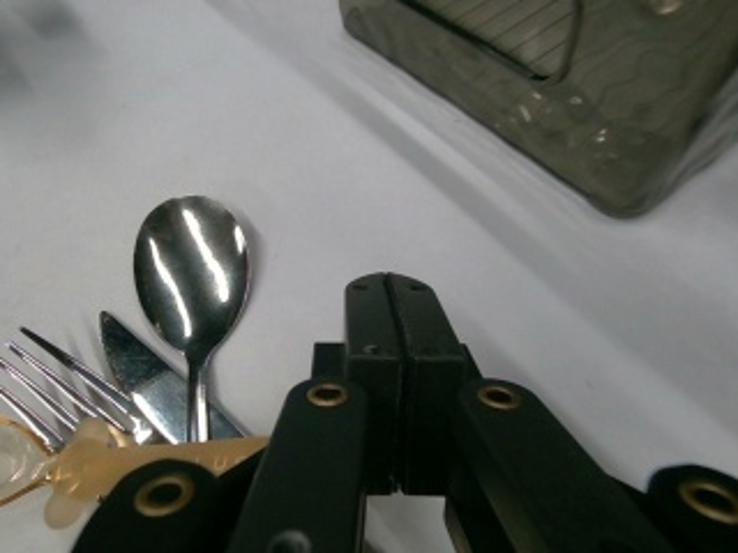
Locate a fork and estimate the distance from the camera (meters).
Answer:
[58,385], 0.147 meters

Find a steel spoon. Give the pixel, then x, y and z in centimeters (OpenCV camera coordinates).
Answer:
(190, 277), at (-5.5, 0.0, 15.1)

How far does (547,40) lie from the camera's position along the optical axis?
0.135 metres

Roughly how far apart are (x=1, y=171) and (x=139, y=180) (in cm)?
6.9

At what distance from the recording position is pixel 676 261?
0.146 meters

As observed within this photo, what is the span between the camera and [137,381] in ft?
0.468

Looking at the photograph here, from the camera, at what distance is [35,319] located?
160 millimetres

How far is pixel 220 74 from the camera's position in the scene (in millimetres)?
215

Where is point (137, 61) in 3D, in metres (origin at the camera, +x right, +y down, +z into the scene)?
(-0.109, -0.102, 0.228)

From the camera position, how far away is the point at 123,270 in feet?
0.546

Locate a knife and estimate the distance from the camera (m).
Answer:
(148,390), 0.141 m

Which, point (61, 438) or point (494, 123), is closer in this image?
point (61, 438)

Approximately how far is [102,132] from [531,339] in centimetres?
18.8

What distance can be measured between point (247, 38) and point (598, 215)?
0.169 meters

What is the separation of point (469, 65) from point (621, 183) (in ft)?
0.195

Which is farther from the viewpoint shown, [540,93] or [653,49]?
[540,93]

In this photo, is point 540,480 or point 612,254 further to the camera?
point 612,254

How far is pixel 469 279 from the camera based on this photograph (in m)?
0.150

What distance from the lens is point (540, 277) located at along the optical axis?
0.148m

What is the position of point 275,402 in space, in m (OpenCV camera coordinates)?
(-0.026, 0.035, 0.137)
